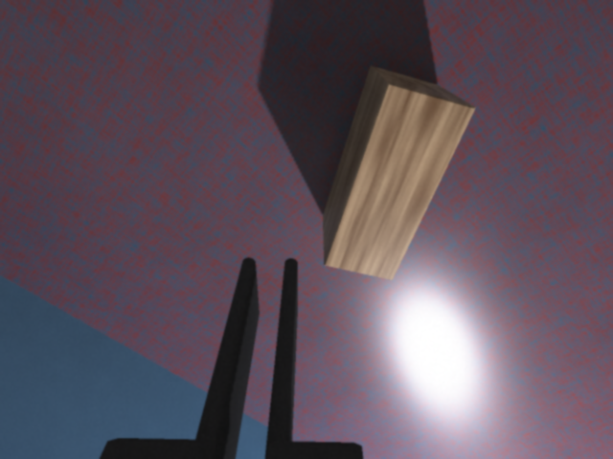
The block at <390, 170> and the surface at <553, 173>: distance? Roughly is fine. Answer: approx. 0.14 meters
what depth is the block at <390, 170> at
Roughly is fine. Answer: approx. 0.18 meters
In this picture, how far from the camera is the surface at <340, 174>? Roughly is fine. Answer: approx. 0.23 meters
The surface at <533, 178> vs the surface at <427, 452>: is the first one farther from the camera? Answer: no
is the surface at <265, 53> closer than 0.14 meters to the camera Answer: no
